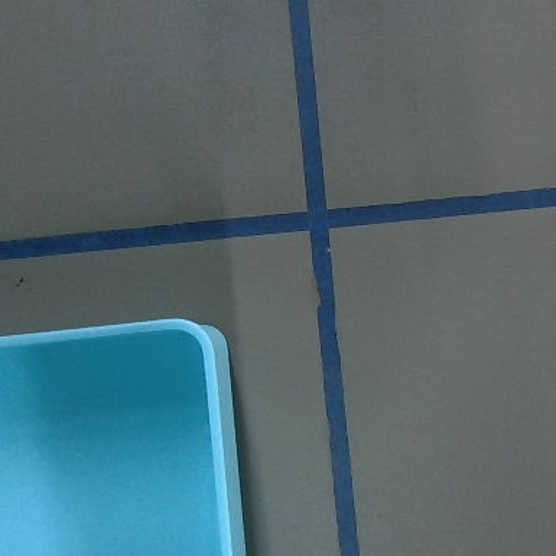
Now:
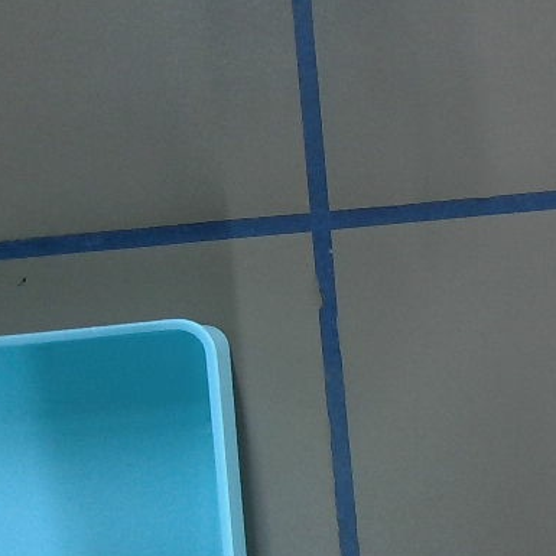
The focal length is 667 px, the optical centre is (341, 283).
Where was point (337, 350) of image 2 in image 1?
[335, 349]
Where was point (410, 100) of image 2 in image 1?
[408, 98]
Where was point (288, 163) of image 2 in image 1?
[285, 162]
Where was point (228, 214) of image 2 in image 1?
[226, 213]
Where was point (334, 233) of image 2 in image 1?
[332, 231]
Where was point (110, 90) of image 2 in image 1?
[106, 89]
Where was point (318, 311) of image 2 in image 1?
[316, 310]
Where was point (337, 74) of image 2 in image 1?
[334, 72]
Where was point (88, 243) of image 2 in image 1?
[86, 243]
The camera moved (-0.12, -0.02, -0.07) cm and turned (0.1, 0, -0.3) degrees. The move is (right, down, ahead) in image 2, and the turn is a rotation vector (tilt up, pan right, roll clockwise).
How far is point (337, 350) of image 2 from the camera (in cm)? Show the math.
Same point in image 1: (335, 349)
Lens distortion: small
With the camera's turn undone = (335, 349) rotated by (-0.1, 0, 0.3) degrees = (335, 350)
Parallax in x = 335 - 337 = -2 px, too small to triangulate
Depth by eye ≈ 35.9 cm
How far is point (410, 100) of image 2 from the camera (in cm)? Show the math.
Same point in image 1: (408, 98)
Lens distortion: small
With the camera's turn undone = (408, 98) rotated by (-0.1, 0, 0.3) degrees = (409, 100)
Parallax in x = 409 - 410 = -1 px, too small to triangulate
Depth by eye ≈ 35.8 cm
